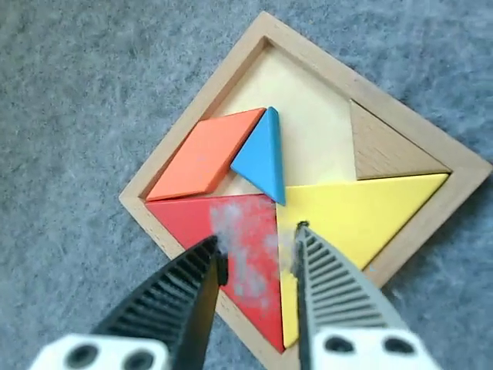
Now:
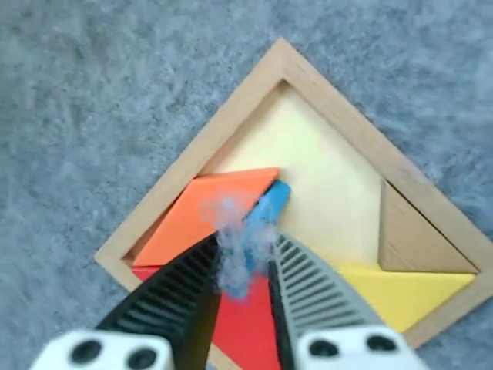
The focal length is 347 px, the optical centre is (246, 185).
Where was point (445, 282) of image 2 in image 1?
[420, 184]
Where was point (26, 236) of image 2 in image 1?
[74, 193]
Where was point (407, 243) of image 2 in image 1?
[377, 150]
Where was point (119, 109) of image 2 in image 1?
[153, 85]
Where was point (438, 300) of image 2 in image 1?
[417, 204]
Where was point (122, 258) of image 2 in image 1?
[139, 195]
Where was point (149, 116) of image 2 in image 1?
[172, 87]
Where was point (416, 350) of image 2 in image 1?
[413, 279]
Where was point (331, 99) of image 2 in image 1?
[299, 44]
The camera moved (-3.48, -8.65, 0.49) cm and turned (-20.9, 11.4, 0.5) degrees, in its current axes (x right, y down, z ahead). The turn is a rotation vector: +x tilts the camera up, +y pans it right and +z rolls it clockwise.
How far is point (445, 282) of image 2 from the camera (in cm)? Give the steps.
Match in image 1: (420, 184)
Lens distortion: small
With the camera's turn undone = (420, 184) rotated by (20.9, -11.4, -0.5) degrees = (348, 55)
Parallax in y = 55 - 282 = -227 px
Pixels from centre = 55 - 185 = -130 px
Depth = (focal length * move down - pixels from centre * move ahead) / parallax = (347 * (-8.65) - (-130) * 0.49) / (-227) = (-3001.55 - (-63.7)) / (-227) = -2937.85 / (-227) = 12.9 cm
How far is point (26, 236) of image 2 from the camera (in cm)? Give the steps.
Match in image 1: (74, 193)
Lens distortion: small
With the camera's turn undone = (74, 193) rotated by (20.9, -11.4, -0.5) degrees = (-40, 55)
Parallax in y = 55 - 236 = -181 px
Pixels from centre = 55 - 185 = -130 px
Depth = (focal length * move down - pixels from centre * move ahead) / parallax = (347 * (-8.65) - (-130) * 0.49) / (-181) = (-3001.55 - (-63.7)) / (-181) = -2937.85 / (-181) = 16.2 cm
